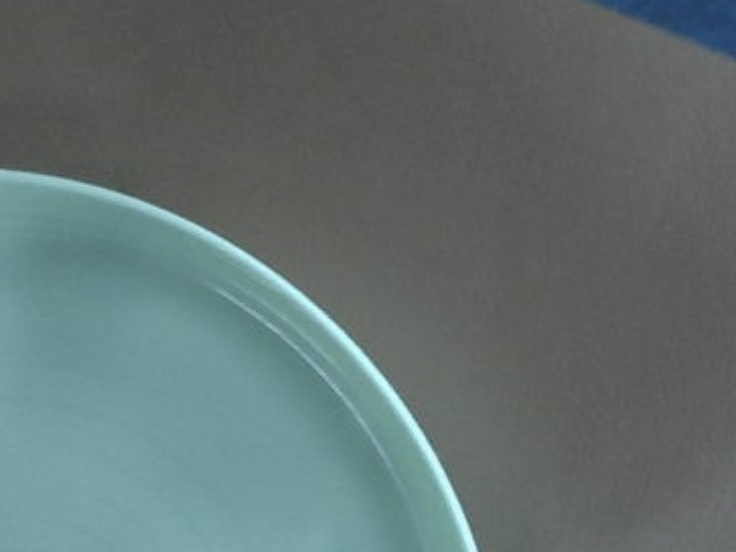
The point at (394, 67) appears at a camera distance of 17.5 cm.
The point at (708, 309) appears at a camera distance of 17.1 cm.
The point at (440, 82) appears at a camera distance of 17.4 cm.
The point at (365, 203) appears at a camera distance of 17.8 cm.
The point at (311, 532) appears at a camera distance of 17.8 cm.
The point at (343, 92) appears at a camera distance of 17.7 cm.
